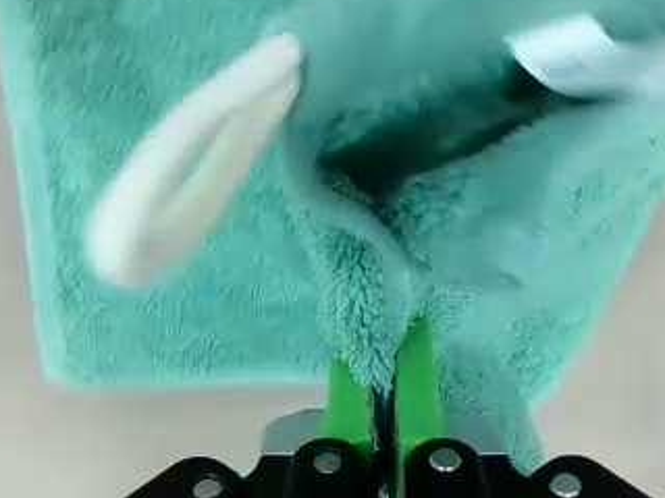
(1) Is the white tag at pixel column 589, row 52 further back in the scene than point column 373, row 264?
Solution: Yes.
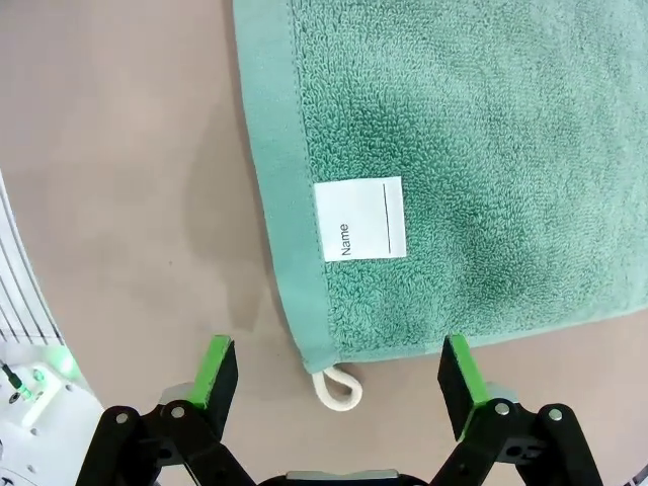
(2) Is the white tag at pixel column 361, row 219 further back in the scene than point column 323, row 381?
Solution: No.
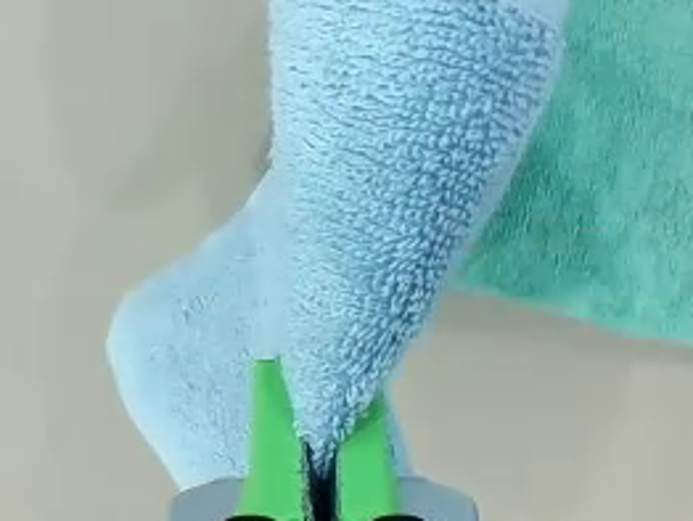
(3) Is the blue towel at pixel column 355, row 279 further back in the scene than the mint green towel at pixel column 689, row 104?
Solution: No.
